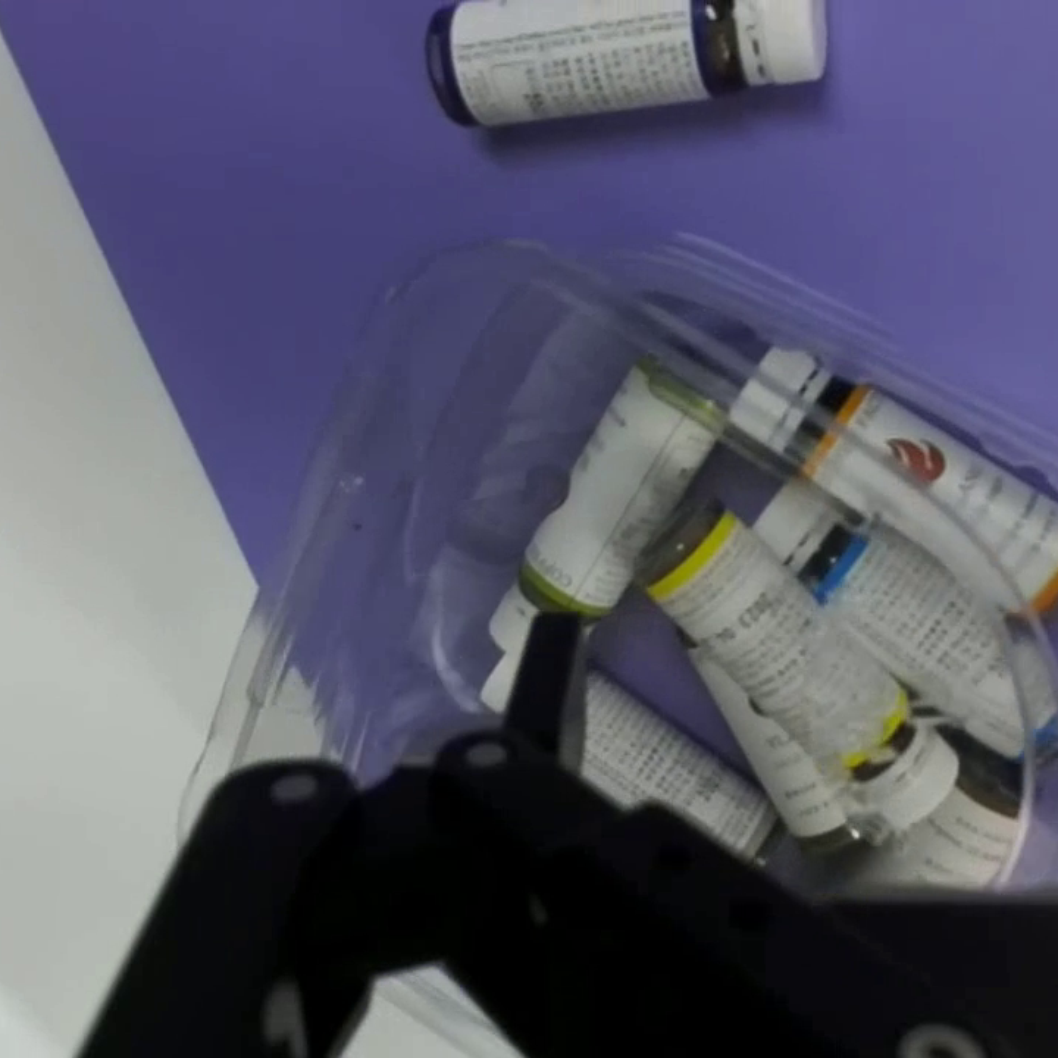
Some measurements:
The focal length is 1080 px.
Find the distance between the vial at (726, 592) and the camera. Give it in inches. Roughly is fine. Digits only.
9

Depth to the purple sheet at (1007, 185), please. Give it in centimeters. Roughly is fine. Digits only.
22

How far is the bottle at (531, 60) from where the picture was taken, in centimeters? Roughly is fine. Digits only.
21

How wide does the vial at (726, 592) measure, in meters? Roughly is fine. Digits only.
0.02

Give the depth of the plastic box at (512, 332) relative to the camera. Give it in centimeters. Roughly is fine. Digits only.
26

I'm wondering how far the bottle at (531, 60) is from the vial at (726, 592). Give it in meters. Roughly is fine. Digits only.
0.11

